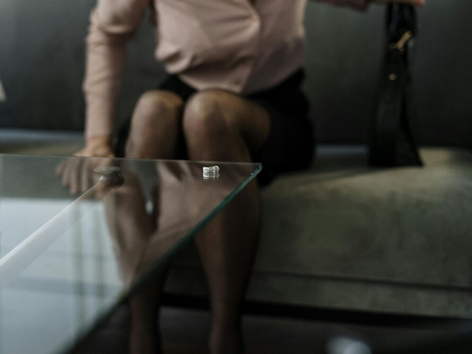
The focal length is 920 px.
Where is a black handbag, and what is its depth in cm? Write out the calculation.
Position in the image: (395, 93)
Edge pixels: (390, 165), (400, 4)
Size in the image = sqrt((400 - 390)**2 + (165 - 4)**2) = 161 px
Actual size ~ 38.9 cm
Distance from the camera = focal length * actual size / size in the image = 920 * 38.9 / 161 = 222.3 cm
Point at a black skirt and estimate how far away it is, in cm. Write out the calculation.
Position in the image: (282, 132)
Edge pixels: (128, 118), (313, 130)
Size in the image = sqrt((313 - 128)**2 + (130 - 118)**2) = 185 px
Actual size ~ 45.2 cm
Distance from the camera = focal length * actual size / size in the image = 920 * 45.2 / 185 = 224.8 cm
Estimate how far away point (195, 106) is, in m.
2.001
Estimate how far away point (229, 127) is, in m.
1.982
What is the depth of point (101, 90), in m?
2.267
